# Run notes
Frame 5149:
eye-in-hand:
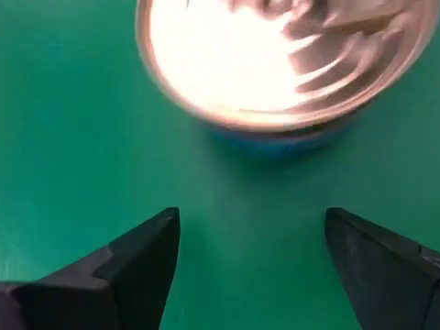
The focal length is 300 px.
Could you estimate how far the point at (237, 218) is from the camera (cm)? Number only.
11.5
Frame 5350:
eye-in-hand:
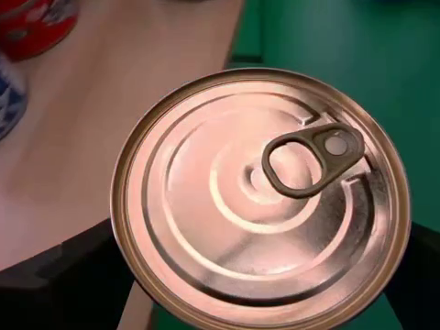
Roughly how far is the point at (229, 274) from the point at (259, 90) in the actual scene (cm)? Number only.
5.8
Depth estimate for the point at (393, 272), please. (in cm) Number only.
7.0
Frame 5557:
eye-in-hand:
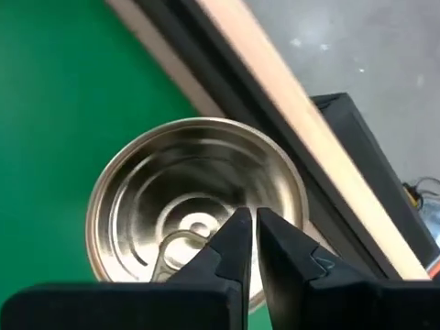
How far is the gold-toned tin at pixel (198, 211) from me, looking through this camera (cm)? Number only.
11.7
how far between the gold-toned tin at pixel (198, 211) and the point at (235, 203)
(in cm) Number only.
1.5
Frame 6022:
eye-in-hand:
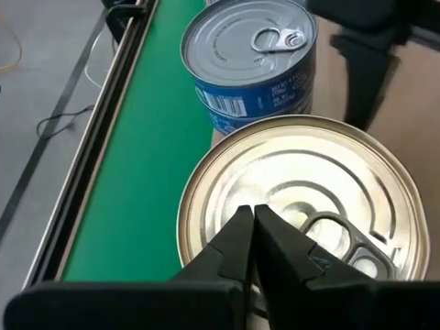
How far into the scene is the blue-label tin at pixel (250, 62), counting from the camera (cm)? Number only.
17.7
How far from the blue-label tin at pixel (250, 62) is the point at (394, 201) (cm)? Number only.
10.8
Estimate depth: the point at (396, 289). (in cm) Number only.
3.4
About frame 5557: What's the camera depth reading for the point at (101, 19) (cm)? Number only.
13.0
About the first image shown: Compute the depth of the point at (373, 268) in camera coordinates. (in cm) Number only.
7.6
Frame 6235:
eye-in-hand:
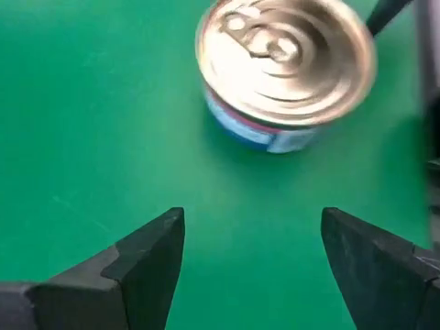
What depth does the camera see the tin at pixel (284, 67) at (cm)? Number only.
13.8
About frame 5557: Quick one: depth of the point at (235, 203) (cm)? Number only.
11.8
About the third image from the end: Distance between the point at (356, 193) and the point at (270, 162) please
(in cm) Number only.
7.8
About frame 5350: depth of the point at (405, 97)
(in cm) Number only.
33.7
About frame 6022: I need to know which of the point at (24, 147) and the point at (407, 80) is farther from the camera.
point at (24, 147)
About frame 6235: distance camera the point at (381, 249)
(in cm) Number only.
7.0
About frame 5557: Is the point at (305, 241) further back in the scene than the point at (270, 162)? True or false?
false
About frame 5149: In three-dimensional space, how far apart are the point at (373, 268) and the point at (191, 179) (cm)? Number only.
7.3
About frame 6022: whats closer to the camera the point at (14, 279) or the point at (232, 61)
point at (232, 61)
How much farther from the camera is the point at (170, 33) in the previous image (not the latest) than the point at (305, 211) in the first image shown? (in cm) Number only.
34.6
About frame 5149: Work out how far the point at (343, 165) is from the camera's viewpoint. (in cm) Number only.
11.3
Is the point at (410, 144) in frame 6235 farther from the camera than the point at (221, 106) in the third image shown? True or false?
true
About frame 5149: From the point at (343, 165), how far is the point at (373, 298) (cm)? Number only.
5.1
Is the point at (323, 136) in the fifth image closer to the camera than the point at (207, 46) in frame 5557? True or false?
false
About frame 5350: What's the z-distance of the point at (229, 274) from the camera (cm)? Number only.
7.4
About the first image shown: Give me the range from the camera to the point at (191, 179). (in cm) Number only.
12.2
